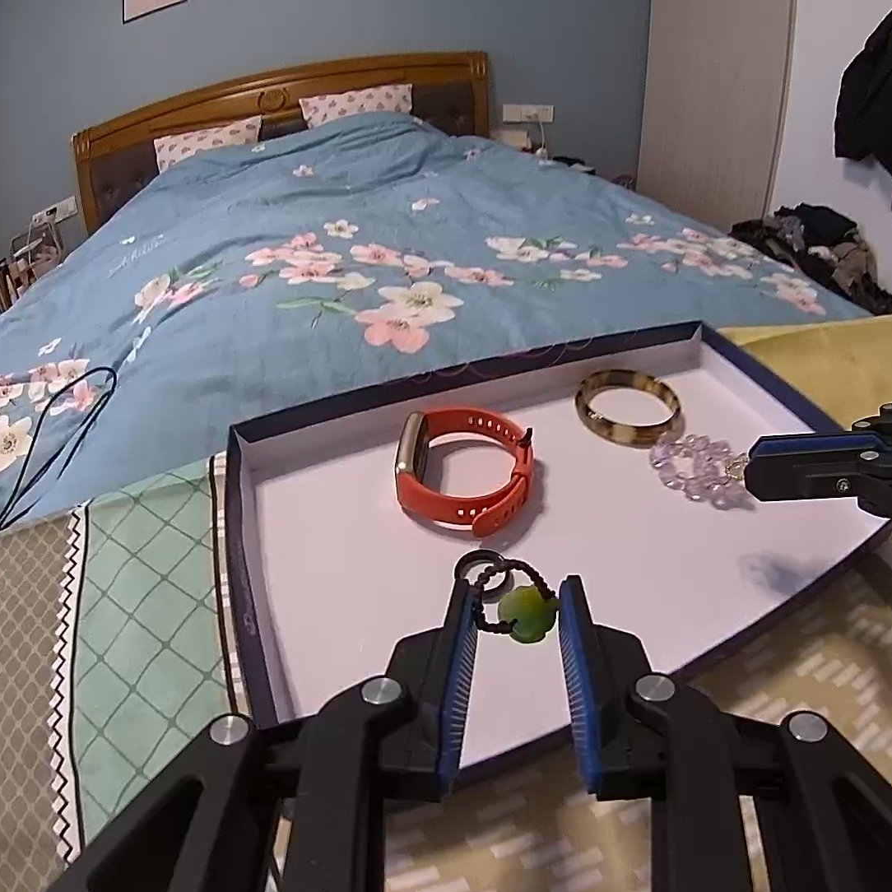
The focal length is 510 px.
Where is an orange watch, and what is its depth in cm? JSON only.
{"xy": [484, 515], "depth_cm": 20.7}
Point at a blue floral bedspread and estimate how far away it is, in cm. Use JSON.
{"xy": [369, 248], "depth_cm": 70.6}
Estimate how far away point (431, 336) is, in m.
0.474
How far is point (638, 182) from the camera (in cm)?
239.7
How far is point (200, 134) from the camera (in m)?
1.334
